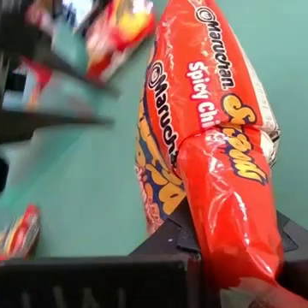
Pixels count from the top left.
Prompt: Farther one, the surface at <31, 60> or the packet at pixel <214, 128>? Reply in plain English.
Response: Given the surface at <31, 60> and the packet at pixel <214, 128>, the farther one from the lens is the surface at <31, 60>.

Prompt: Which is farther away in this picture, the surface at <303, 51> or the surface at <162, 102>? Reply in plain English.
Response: Of the surface at <303, 51> and the surface at <162, 102>, the one sitting further away is the surface at <303, 51>.

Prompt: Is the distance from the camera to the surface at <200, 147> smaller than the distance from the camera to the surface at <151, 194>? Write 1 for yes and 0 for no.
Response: 1

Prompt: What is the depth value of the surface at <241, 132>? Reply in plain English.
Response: Measured from the camera, the surface at <241, 132> is 75 mm away.

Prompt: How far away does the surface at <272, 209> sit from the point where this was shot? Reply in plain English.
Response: The surface at <272, 209> is at a depth of 62 mm.

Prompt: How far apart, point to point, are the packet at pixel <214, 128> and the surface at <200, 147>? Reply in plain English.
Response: The 3D distance between the packet at pixel <214, 128> and the surface at <200, 147> comes to 7 mm.

